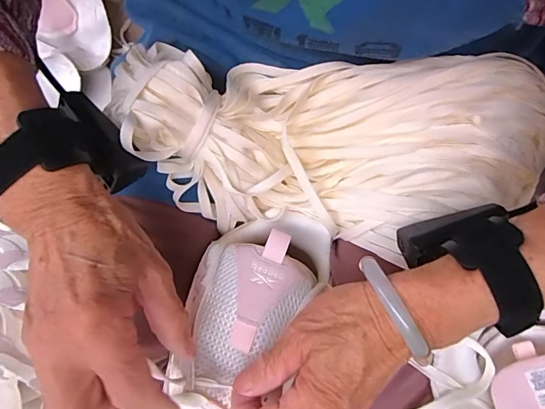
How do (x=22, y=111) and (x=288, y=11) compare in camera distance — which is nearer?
(x=22, y=111)

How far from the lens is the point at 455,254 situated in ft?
0.744

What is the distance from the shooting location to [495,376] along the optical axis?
310 millimetres

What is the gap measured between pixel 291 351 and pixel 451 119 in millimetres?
197

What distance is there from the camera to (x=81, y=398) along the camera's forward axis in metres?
0.208

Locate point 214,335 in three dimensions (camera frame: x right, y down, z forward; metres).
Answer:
(-0.039, 0.089, 0.285)

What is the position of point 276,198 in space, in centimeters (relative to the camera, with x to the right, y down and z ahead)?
(0.4, -0.5, 33.7)

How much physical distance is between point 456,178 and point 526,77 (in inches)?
4.13

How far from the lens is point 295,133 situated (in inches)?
12.56

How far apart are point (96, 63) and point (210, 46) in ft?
1.676

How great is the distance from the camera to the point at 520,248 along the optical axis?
206 mm

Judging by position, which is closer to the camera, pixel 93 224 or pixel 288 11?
pixel 93 224

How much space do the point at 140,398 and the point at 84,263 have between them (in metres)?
0.073

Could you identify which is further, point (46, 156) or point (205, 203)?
point (205, 203)

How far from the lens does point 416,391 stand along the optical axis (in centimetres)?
29.9

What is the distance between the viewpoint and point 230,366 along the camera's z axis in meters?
0.276

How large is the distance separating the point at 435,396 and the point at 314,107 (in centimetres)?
22.8

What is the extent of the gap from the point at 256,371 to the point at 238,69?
0.228 metres

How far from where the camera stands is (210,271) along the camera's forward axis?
288 mm

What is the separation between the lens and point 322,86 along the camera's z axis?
1.025 ft

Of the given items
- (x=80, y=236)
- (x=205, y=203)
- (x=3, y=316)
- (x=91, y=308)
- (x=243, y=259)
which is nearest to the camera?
(x=91, y=308)

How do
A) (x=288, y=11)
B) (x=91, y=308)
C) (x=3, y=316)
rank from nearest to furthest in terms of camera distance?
(x=91, y=308) → (x=288, y=11) → (x=3, y=316)

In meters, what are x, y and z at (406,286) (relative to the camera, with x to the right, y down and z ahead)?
(0.072, 0.044, 0.221)
